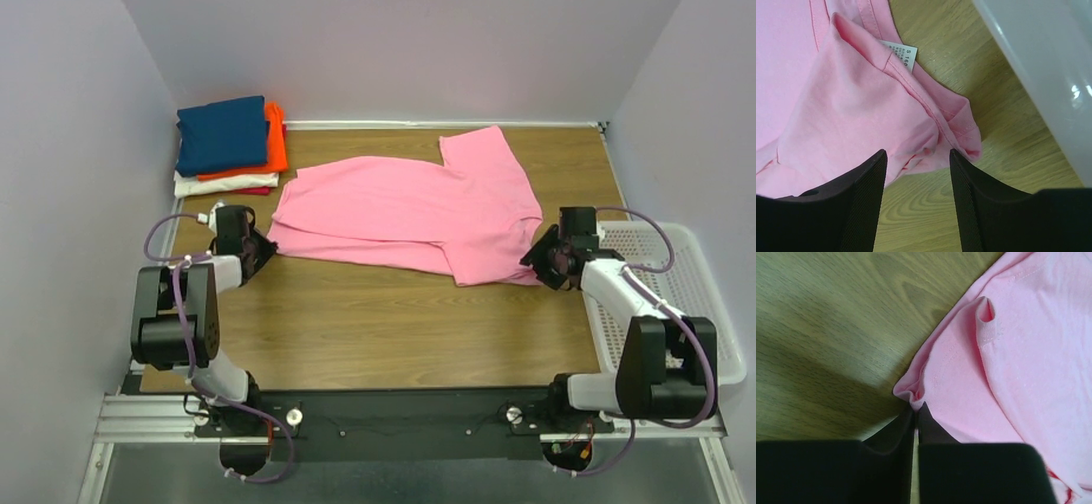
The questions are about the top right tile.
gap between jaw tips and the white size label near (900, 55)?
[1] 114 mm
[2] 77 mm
[2] 77 mm

